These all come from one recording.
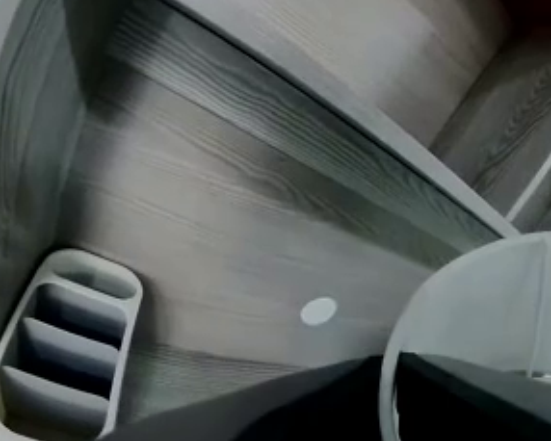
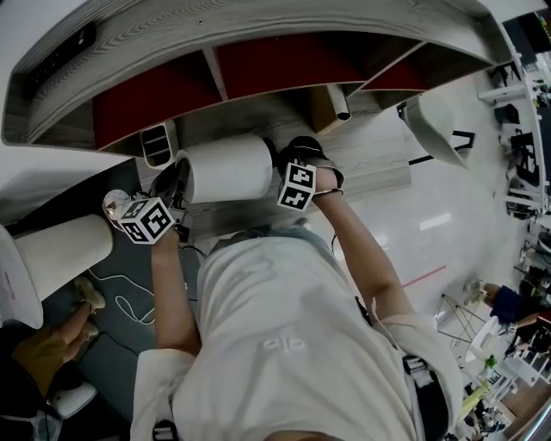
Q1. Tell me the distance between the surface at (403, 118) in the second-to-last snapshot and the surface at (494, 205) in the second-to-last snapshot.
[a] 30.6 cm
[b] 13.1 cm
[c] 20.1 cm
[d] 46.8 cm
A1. b

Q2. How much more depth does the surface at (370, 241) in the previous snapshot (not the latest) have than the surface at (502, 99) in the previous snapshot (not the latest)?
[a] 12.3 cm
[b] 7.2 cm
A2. a

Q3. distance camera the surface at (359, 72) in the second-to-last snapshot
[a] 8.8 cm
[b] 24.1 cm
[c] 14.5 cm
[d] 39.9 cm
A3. b

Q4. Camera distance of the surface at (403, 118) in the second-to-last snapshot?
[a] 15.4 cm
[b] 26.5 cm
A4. b

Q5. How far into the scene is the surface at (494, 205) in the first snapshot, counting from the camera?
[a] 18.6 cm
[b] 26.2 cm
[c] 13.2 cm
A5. a

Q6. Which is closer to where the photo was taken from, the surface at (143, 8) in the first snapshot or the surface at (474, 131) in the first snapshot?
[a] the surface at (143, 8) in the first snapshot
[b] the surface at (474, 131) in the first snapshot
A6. a

